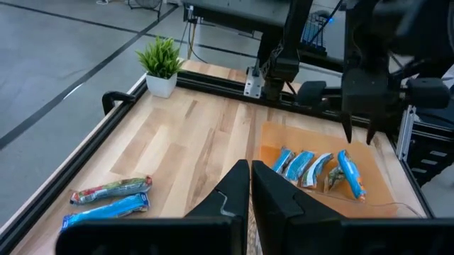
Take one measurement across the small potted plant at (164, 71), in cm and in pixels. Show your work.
Actual size: about 13.8 cm
Edges: (155, 43), (171, 93)
Size in the image = sqrt((171 - 155)^2 + (93 - 43)^2) = 52 px
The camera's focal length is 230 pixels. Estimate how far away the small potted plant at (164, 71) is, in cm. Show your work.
Depth = focal length * actual size / size in the image = 230 * 13.8 / 52 = 61.0 cm
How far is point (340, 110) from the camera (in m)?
0.348
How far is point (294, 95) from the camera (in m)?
0.715
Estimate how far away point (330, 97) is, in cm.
35.4
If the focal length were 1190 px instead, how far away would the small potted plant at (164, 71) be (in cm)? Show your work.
Depth = focal length * actual size / size in the image = 1190 * 13.8 / 52 = 315.8 cm
